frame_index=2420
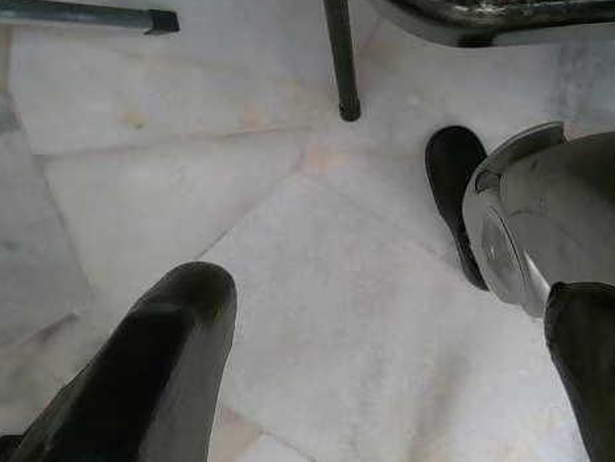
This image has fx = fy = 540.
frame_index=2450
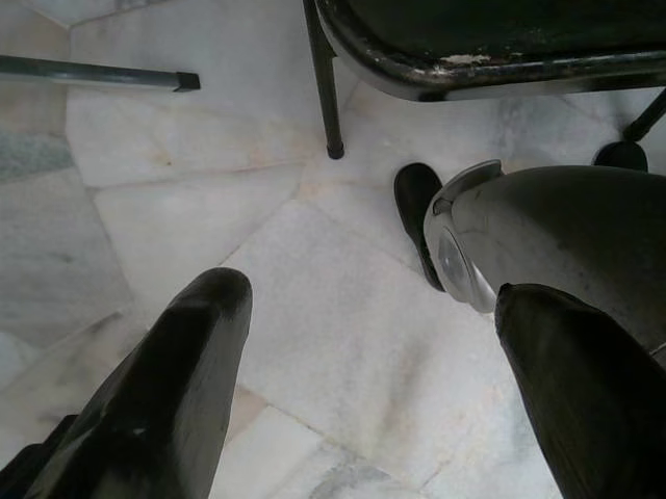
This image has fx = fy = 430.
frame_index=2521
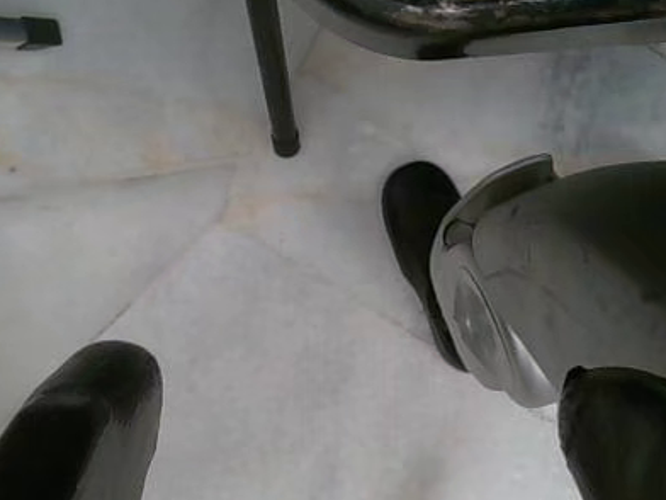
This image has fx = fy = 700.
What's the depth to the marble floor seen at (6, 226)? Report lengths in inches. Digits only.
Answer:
24.8
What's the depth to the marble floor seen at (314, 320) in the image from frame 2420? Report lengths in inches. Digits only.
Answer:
25.8
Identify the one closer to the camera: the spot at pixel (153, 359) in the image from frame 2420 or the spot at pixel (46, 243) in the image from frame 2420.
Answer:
spot at pixel (153, 359) in the image from frame 2420
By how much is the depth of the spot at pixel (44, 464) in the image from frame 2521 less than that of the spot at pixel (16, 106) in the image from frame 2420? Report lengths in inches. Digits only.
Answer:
23.9
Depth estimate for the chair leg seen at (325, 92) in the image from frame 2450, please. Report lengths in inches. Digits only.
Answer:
18.9
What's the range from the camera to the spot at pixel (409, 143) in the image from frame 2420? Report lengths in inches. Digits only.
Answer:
23.9
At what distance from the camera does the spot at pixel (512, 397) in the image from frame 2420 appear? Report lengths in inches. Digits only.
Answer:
24.9
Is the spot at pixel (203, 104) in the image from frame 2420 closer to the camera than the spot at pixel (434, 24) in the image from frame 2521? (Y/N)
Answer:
N.
